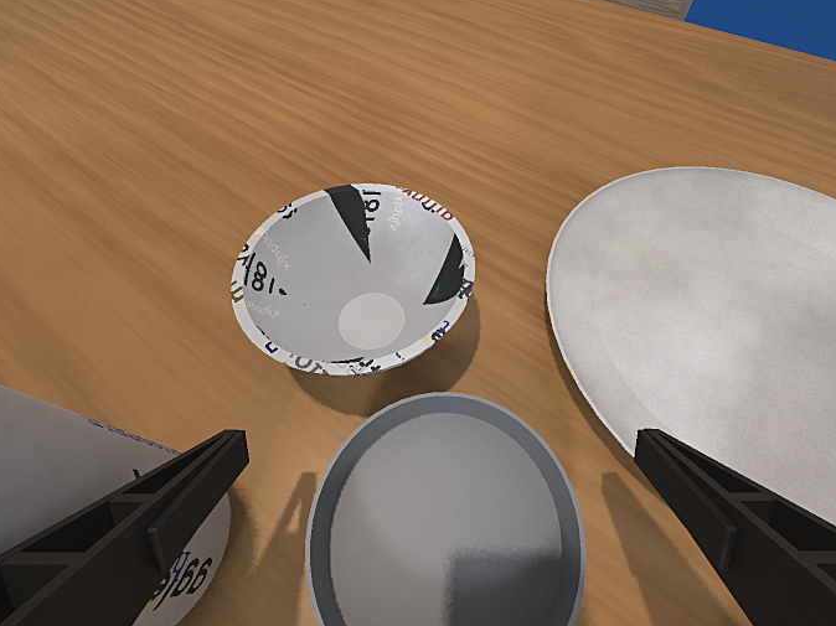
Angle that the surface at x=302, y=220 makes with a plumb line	21 degrees
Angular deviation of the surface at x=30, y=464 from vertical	0 degrees
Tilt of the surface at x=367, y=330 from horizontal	0 degrees
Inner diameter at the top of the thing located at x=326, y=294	7.6 cm
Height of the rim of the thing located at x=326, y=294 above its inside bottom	3.9 cm
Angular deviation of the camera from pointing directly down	32 degrees
